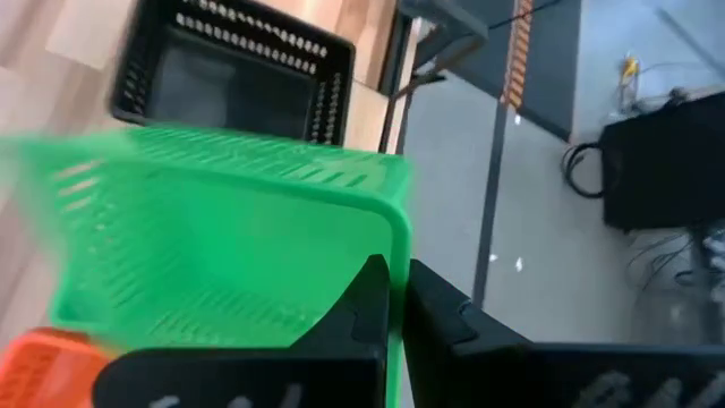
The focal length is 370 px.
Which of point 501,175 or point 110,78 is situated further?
point 501,175

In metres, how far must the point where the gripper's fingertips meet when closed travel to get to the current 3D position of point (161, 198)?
0.107

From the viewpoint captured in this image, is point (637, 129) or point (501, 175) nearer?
point (501, 175)

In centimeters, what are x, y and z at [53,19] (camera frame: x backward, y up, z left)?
(-30.5, 15.7, 25.7)

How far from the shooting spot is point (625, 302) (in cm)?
220.1

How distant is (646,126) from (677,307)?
118.2cm

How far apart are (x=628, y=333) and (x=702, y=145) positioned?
1.122 m

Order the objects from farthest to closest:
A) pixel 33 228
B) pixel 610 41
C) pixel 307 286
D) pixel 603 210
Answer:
pixel 610 41 → pixel 603 210 → pixel 33 228 → pixel 307 286

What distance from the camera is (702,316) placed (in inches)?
86.51

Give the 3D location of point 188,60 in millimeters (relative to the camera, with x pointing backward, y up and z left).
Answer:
(-304, 122, 144)

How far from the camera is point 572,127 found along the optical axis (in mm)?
2230

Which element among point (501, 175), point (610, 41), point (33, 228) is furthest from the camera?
point (610, 41)

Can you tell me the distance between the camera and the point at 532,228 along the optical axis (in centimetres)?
190.3

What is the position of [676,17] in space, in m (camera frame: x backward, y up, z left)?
(-3.007, 1.566, -2.605)

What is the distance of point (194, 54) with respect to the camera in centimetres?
30.6

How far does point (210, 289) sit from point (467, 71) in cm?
194.4

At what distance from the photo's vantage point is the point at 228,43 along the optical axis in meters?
0.315

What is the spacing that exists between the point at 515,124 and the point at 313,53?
1.900 m

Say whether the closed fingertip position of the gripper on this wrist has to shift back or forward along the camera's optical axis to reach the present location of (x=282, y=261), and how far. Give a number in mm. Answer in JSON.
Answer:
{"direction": "forward", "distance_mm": 55}

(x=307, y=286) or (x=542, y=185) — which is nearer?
(x=307, y=286)

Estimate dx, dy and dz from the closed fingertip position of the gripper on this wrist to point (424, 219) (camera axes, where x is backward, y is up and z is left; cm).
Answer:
(-148.6, -3.3, -26.3)

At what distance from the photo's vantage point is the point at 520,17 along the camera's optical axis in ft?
7.027

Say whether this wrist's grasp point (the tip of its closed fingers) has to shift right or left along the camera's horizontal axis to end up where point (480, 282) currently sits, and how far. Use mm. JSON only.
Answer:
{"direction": "right", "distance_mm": 538}

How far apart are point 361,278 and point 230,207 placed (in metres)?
0.091

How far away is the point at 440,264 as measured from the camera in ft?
5.219

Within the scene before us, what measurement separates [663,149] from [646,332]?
1102 mm

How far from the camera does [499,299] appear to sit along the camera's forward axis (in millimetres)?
1713
